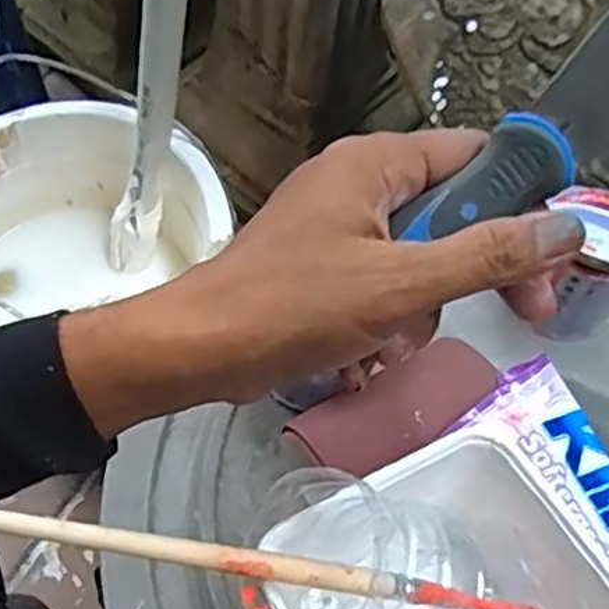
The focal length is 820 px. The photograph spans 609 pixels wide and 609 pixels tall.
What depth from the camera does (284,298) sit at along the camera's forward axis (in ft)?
0.88

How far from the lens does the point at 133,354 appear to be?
0.887 feet

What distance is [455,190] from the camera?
29.9 cm

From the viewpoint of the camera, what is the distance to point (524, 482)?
13.74 inches

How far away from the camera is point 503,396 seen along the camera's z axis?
392 millimetres

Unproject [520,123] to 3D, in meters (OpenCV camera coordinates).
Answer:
(0.069, -0.059, 0.293)

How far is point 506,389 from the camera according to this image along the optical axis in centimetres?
39.3

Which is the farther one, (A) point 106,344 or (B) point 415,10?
(B) point 415,10

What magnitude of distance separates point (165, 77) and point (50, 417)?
1.429 ft

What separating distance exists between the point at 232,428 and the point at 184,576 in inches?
3.15

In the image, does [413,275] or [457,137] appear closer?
[413,275]

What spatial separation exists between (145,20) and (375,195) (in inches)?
15.46

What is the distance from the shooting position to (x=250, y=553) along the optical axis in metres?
0.30

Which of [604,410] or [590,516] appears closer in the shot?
[590,516]

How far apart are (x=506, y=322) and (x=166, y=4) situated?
0.34 m

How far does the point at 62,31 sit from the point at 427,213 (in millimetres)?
935

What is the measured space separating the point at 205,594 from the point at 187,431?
9.2 centimetres

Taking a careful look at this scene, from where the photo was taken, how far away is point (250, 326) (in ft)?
0.88

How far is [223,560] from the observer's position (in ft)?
0.97

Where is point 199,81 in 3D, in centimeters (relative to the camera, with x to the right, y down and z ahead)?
(-12.7, -26.1, 98.3)

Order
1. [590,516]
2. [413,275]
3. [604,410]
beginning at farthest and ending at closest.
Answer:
[604,410] → [590,516] → [413,275]

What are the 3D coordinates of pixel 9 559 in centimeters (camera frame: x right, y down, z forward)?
(-29.1, 25.3, 76.2)

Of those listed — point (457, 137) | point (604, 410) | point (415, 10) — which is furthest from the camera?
point (415, 10)
